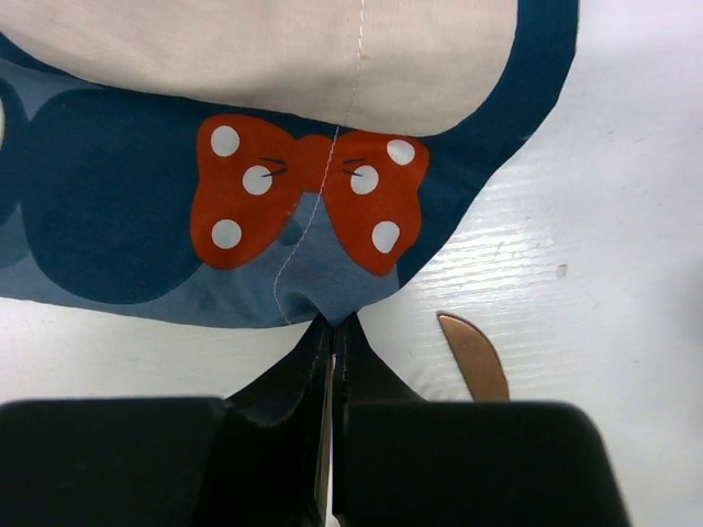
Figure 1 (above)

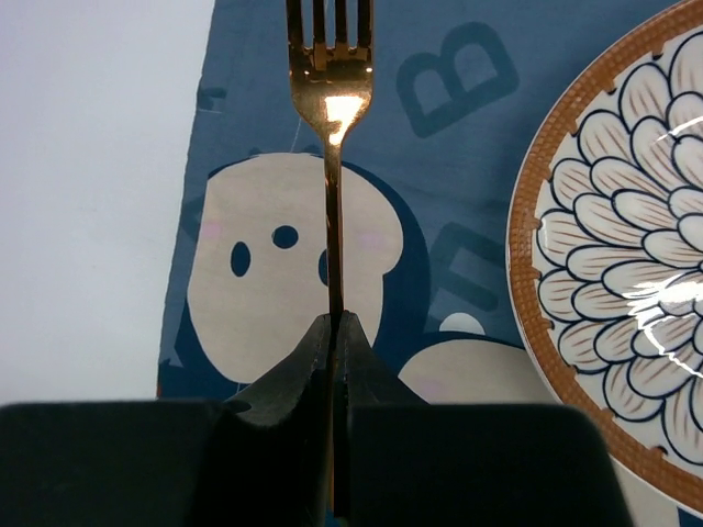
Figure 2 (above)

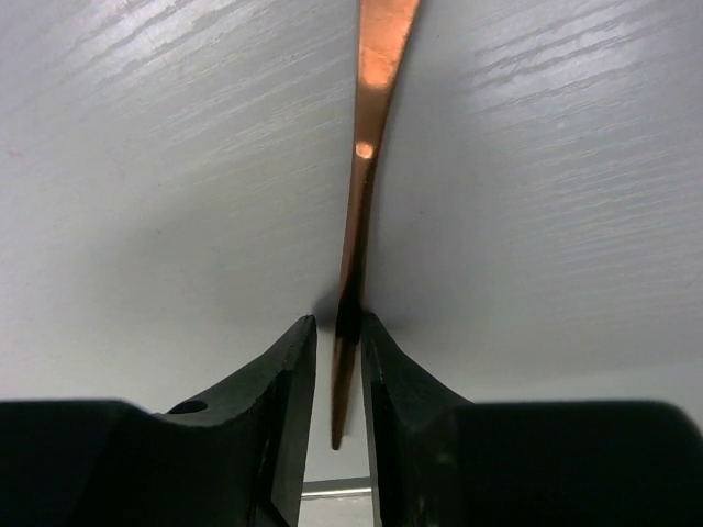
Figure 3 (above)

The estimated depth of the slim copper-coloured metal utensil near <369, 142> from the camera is 4.2 inches.
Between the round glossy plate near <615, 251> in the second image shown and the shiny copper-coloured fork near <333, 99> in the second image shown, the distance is 5.7 inches.
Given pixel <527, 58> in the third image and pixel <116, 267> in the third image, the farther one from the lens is pixel <116, 267> in the third image.
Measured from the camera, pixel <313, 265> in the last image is 5.3 inches away.
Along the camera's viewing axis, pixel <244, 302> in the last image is 5.9 inches out.
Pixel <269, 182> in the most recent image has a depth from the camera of 4.7 inches.
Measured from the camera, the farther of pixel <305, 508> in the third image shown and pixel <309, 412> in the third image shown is pixel <305, 508> in the third image shown.
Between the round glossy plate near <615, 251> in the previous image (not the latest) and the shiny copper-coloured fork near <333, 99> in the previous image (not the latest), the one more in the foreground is the shiny copper-coloured fork.
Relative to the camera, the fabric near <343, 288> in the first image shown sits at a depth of 5.9 inches.
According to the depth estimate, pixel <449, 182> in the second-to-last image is 8.5 inches from the camera.
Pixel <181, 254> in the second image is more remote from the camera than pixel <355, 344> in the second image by 6.0 inches.
